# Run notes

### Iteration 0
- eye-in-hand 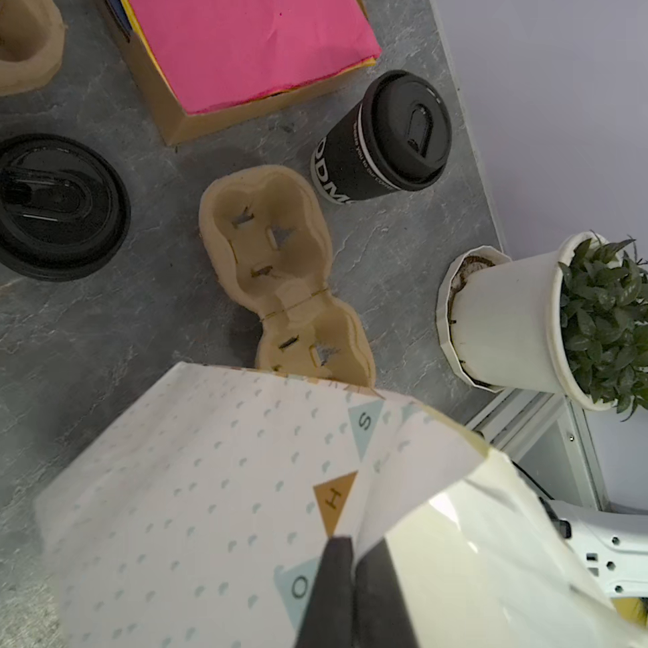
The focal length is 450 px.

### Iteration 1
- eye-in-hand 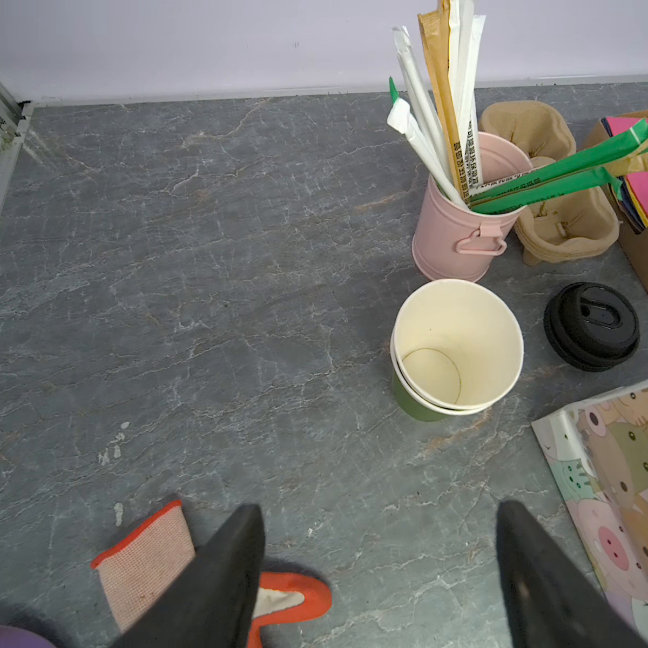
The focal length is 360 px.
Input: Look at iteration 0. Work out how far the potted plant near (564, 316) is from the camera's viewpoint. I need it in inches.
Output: around 16.2 in
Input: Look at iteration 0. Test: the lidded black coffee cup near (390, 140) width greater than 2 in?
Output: yes
